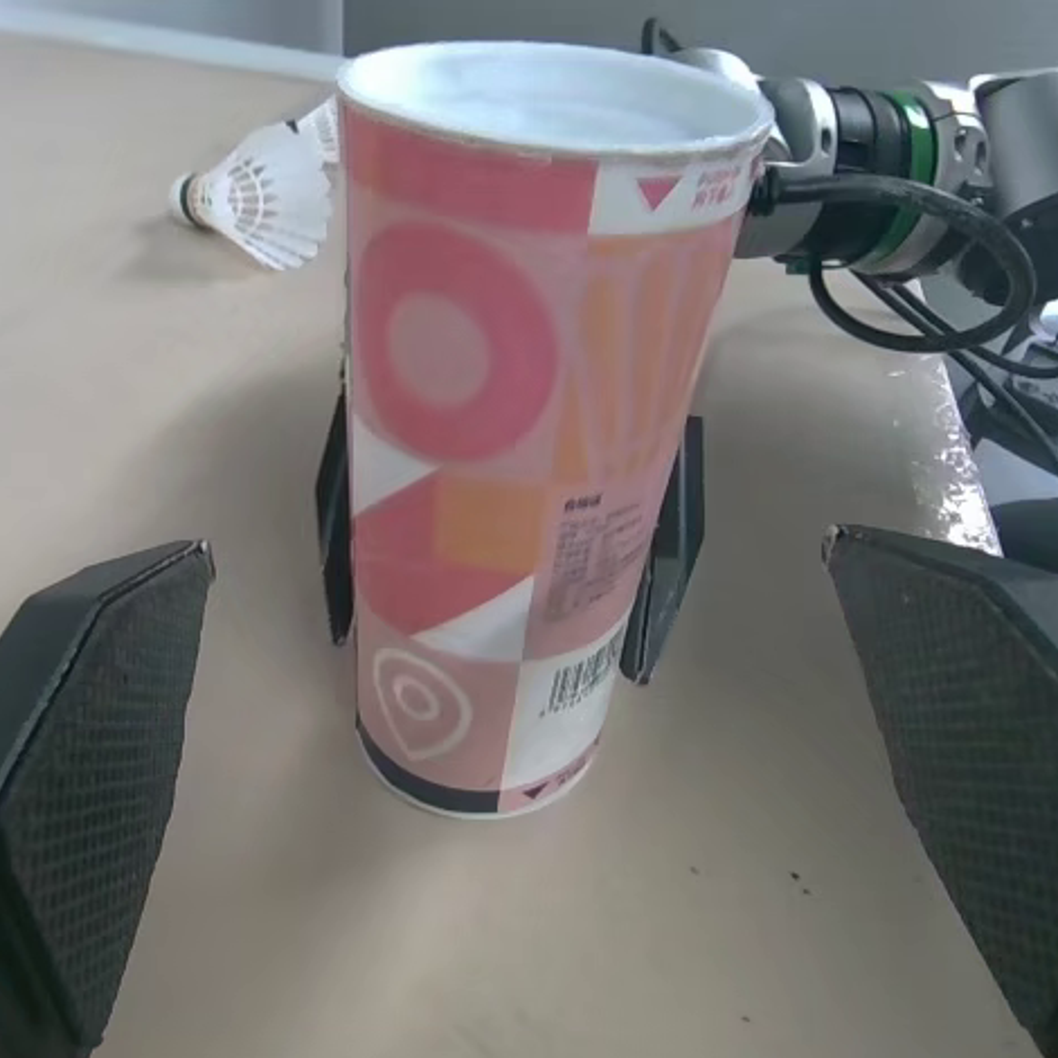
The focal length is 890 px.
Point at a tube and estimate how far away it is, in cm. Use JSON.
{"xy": [523, 449], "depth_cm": 14.4}
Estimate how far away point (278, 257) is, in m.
0.425
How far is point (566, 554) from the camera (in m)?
0.159
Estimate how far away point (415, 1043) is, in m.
0.165
